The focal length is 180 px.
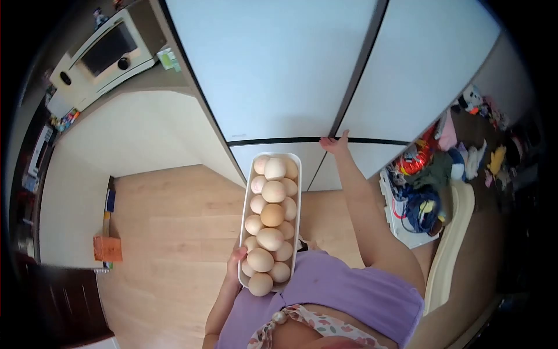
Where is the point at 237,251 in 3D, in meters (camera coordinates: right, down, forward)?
(-0.074, 0.117, 0.306)

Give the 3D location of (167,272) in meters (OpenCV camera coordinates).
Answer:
(-0.965, 0.742, 1.211)

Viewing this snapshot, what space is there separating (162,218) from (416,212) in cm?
199.3

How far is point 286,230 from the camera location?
0.331 m

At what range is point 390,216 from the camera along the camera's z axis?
101.6 cm

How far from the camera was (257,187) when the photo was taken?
0.347 m

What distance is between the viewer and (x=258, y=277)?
0.283m

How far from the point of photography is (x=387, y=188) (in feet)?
3.322

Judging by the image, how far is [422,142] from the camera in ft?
2.398

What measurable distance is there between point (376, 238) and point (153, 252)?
168.9 centimetres

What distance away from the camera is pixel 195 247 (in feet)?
4.286

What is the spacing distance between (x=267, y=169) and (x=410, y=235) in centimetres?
111.9

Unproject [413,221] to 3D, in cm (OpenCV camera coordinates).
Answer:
(87.5, 21.9, 90.3)

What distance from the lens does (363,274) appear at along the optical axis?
8.77 inches

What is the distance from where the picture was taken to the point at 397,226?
3.136ft

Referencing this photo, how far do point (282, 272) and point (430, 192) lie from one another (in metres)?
1.157

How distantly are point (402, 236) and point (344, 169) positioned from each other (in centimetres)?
83.8
